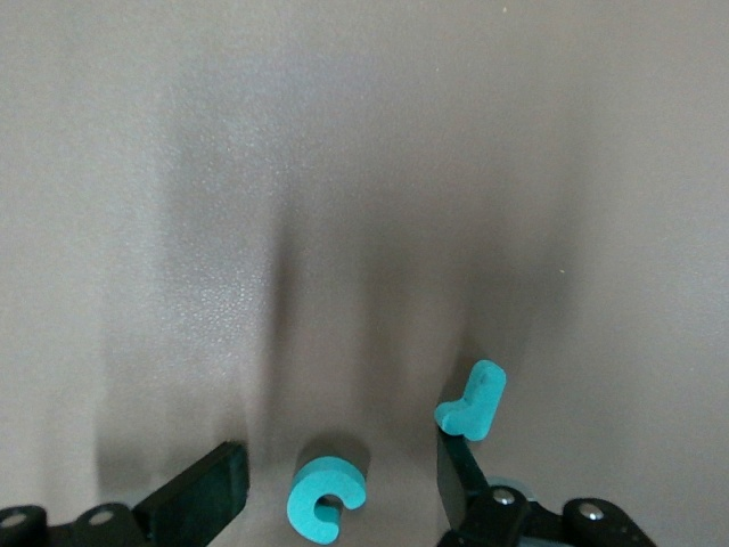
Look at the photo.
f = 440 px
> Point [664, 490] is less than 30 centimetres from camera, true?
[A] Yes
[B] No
A
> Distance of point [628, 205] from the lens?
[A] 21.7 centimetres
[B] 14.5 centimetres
B
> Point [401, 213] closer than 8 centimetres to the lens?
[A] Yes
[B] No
B
